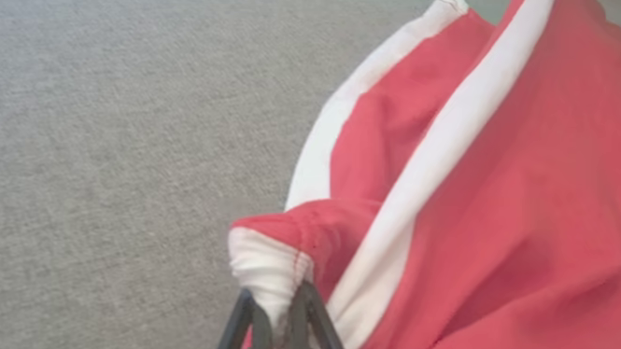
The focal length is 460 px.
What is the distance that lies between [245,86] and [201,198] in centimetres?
7.0

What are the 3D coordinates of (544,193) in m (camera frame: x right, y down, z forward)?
(0.082, 0.007, 0.165)

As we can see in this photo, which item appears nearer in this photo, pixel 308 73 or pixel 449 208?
pixel 449 208

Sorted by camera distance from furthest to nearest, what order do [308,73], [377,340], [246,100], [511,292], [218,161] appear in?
[308,73]
[246,100]
[218,161]
[511,292]
[377,340]

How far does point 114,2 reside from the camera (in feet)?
0.78

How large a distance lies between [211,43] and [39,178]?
0.11 metres

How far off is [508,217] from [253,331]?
0.10 meters

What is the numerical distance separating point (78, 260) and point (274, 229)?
6.9 cm

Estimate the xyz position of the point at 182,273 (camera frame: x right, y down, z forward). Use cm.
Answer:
(-4.0, 3.0, 13.6)

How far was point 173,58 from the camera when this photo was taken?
0.21 m

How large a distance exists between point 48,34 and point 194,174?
102mm

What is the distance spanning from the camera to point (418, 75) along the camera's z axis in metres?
0.22

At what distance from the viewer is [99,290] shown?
4.90 inches

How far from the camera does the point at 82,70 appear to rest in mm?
189

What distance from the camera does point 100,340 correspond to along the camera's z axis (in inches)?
4.53

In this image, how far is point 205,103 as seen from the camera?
193 mm

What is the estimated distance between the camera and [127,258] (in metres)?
0.13

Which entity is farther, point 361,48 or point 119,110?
point 361,48

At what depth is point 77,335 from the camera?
11.4cm

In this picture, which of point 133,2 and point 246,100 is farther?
point 133,2

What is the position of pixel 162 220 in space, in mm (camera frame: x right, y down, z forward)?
(-49, 15, 147)

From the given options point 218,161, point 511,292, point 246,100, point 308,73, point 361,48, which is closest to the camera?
point 511,292

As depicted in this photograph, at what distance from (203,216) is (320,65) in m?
0.12
